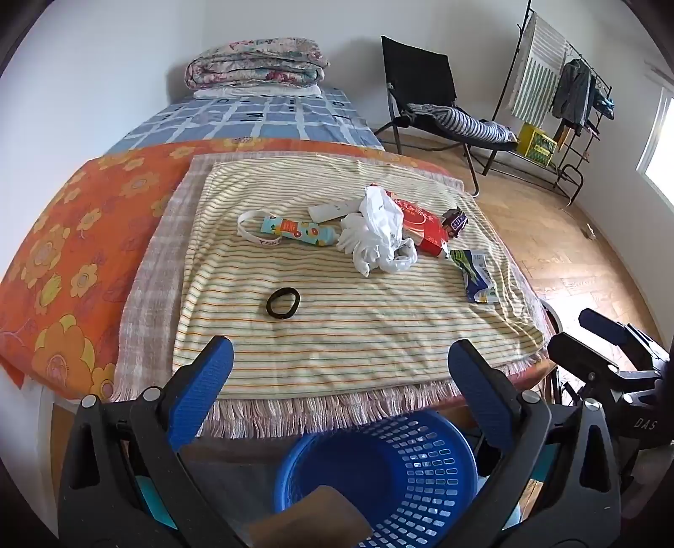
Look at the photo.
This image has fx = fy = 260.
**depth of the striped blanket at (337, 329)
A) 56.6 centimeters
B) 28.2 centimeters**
B) 28.2 centimeters

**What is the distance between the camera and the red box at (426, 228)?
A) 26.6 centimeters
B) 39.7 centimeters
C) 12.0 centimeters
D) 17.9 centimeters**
B) 39.7 centimeters

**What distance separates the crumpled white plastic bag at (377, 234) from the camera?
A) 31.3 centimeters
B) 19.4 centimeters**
A) 31.3 centimeters

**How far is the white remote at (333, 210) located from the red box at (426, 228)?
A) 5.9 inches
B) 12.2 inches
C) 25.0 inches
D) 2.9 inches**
A) 5.9 inches

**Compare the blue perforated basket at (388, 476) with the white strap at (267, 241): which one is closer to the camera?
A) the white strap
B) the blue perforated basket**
A) the white strap

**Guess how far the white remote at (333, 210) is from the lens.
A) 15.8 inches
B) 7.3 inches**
A) 15.8 inches

